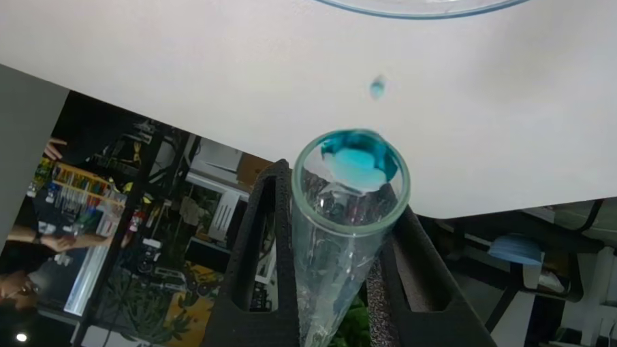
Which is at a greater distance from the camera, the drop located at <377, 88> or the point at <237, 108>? The point at <237, 108>.
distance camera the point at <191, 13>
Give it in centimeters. Approximately 22.8 centimeters.
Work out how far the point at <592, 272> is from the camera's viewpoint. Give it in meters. Approximately 2.773 meters.
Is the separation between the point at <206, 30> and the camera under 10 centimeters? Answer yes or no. No.
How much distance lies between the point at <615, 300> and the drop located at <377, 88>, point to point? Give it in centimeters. Approximately 312.2 centimeters.
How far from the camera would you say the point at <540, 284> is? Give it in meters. Approximately 2.200 meters.
